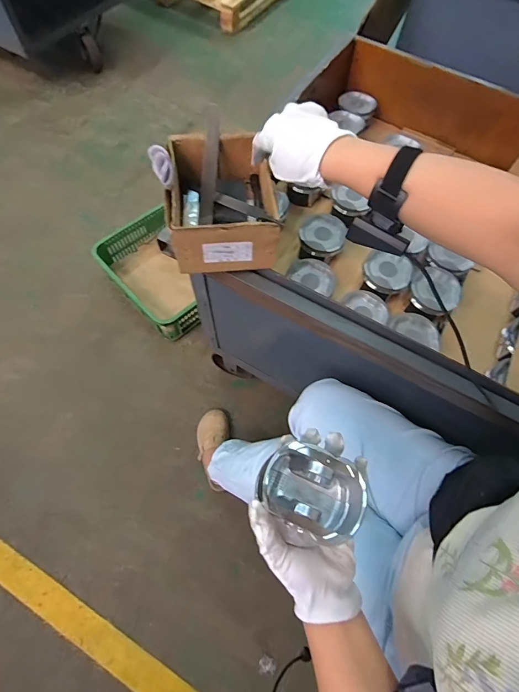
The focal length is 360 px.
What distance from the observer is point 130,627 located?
0.85 m

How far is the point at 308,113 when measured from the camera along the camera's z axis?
421 millimetres

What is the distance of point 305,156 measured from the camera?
0.40m

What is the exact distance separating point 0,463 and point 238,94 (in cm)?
191.1

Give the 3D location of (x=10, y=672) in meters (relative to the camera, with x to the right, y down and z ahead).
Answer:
(-0.526, 0.691, 0.761)

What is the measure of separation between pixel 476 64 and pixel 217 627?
1975 millimetres

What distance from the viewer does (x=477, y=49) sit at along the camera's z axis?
1.27 meters

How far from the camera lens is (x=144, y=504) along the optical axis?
976mm

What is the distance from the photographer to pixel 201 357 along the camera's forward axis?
1209mm

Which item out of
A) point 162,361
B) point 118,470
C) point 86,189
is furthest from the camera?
point 86,189

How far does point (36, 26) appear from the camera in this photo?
4.866 ft

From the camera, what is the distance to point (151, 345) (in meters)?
1.20

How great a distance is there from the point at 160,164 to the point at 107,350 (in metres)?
0.75

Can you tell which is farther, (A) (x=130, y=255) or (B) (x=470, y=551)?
(A) (x=130, y=255)

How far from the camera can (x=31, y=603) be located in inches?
33.71

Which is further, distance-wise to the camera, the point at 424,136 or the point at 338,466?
the point at 424,136

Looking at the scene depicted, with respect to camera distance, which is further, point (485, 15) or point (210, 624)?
point (485, 15)

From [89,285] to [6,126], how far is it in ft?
2.80

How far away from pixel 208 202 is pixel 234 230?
117 mm

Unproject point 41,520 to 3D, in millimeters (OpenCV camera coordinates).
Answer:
(-571, 455, 940)

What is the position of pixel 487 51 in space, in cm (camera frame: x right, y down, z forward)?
(79.4, -102.9, 125.4)

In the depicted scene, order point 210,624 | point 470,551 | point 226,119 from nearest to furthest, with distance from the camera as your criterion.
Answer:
1. point 470,551
2. point 210,624
3. point 226,119

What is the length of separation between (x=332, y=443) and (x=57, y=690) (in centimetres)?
91.8
